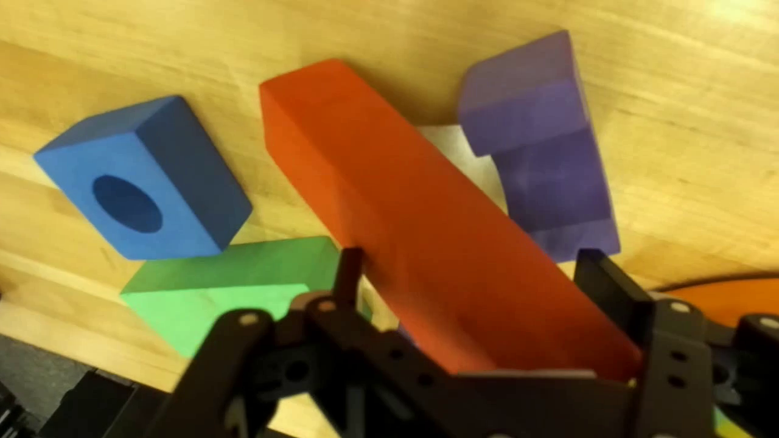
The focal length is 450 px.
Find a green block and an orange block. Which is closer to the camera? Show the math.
Green block: at (182, 291), depth ≈ 27.5 cm
Orange block: at (493, 312), depth ≈ 11.9 cm
Compare the depths: 11.9 < 27.5
Closer: orange block
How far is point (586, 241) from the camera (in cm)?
16.4
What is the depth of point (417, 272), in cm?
12.6
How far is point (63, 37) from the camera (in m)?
0.211
